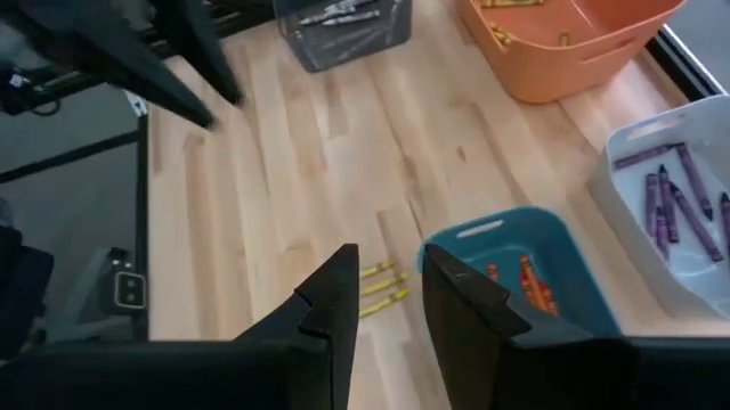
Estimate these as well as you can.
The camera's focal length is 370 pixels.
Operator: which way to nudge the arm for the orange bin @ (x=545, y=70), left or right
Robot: I'd say right.
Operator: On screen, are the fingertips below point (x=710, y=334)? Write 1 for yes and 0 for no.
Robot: 0.
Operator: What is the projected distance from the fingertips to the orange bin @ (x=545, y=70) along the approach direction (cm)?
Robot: About 33.7 cm, forward only.
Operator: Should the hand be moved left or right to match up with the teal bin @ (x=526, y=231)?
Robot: right
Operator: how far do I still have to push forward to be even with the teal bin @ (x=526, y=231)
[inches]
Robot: About 10.0 in.
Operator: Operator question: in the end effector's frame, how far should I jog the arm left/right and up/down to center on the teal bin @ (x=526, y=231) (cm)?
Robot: Aligning the claw with the teal bin @ (x=526, y=231) in the tool frame takes 16.0 cm right and 10.8 cm down.
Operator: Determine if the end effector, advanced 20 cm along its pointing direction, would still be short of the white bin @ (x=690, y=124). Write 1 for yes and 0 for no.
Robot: 1
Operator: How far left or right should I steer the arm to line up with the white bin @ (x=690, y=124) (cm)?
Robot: I'd say 33.7 cm right.
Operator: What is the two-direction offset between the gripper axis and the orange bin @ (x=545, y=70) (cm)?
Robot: Move the gripper 19.2 cm right and 5.0 cm up.
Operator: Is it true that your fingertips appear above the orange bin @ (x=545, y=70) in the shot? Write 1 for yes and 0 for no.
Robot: 0.
